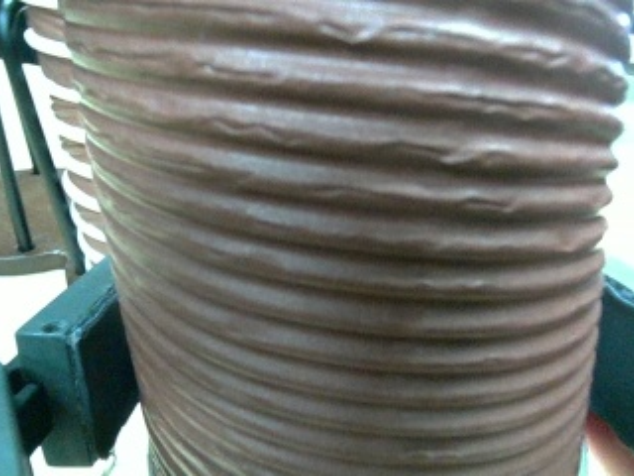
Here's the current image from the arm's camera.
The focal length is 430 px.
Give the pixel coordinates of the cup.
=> <353, 248>
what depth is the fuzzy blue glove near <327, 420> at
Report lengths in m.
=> There isn't a fuzzy blue glove in this view.
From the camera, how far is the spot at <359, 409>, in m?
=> Estimated at 0.050 metres.
